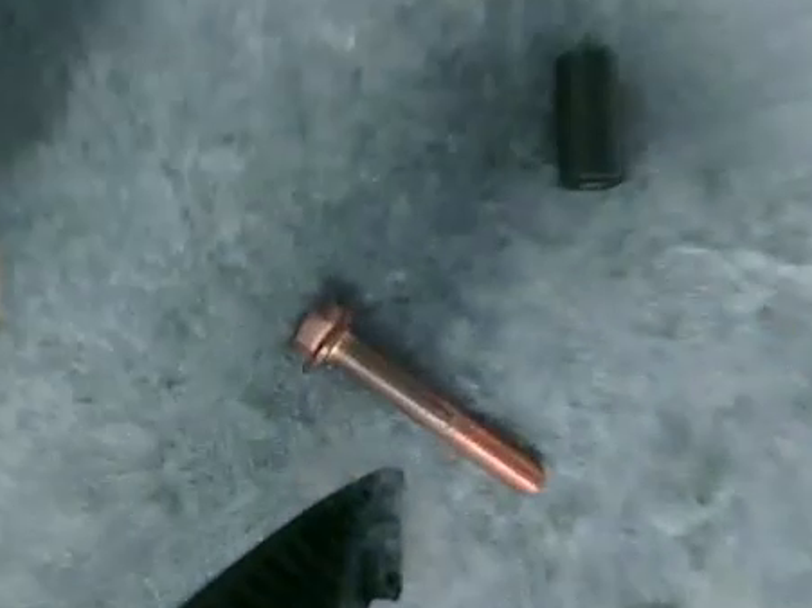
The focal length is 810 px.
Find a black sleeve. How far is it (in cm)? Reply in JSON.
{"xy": [586, 119], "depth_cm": 21.0}
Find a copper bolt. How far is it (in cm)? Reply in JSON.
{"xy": [416, 398], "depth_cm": 20.5}
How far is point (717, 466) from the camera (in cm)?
22.9
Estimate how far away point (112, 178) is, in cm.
20.0
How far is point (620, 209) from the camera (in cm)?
22.6
